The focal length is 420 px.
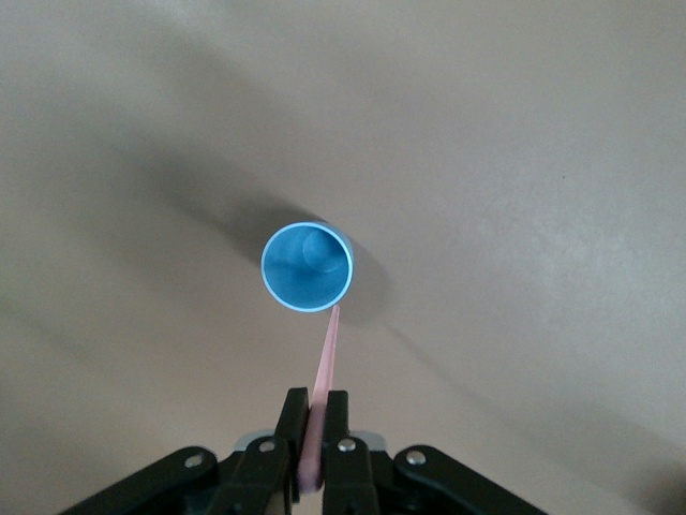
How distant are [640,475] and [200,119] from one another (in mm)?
619

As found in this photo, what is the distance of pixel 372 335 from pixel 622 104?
338 millimetres

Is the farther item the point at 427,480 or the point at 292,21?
the point at 292,21

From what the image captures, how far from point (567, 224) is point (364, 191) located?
20.9 cm

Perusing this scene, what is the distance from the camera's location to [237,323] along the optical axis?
47.9cm

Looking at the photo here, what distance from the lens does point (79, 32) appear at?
44.2 cm

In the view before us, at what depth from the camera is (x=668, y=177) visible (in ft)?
1.311

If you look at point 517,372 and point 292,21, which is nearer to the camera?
point 292,21

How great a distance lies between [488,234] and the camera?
1.406 feet

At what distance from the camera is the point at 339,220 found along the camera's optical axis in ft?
1.457

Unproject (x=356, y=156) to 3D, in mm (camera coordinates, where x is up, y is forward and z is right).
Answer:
(107, 430, 11)

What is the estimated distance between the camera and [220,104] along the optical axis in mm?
437

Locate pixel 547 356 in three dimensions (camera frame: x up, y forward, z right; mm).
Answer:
(-105, 444, 217)

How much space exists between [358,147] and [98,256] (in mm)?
330

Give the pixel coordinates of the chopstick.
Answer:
(324, 390)

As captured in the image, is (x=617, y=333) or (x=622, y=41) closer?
(x=622, y=41)

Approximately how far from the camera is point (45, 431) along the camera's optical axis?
0.538m

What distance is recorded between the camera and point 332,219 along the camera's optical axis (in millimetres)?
445
